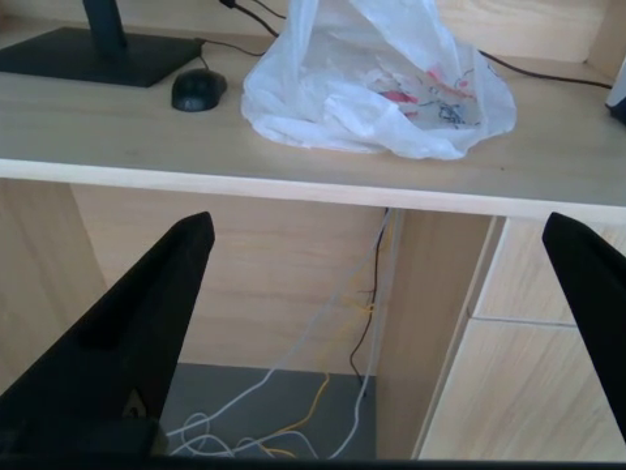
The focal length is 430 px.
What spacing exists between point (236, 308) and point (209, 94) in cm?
77.9

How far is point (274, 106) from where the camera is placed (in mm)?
446

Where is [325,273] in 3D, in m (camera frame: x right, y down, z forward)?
(0.034, 0.098, 1.073)

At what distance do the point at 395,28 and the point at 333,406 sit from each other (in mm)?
998

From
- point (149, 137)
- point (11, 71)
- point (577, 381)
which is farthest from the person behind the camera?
point (11, 71)

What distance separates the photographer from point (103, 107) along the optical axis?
49.2 cm

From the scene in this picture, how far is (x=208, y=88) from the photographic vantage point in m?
0.499

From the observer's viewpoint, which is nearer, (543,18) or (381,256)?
(543,18)

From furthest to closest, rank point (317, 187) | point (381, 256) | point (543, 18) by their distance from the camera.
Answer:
point (381, 256) → point (543, 18) → point (317, 187)

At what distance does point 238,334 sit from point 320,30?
899 millimetres

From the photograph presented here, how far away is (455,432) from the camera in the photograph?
57.9 centimetres

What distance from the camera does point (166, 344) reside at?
0.099 m

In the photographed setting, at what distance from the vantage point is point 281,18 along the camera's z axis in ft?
2.449

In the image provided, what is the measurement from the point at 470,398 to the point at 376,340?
2.075 feet

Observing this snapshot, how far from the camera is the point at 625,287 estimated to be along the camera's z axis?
0.091 m

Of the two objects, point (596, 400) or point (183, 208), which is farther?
point (183, 208)

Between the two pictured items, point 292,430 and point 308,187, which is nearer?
point 308,187

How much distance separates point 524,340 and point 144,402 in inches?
18.54

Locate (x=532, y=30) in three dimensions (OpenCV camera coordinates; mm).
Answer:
(378, -351, 713)

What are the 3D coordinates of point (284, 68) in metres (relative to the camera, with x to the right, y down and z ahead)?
(-0.027, -0.169, 0.447)

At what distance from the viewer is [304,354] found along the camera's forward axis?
4.157 feet

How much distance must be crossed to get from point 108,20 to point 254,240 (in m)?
0.543

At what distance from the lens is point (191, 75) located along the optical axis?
507mm
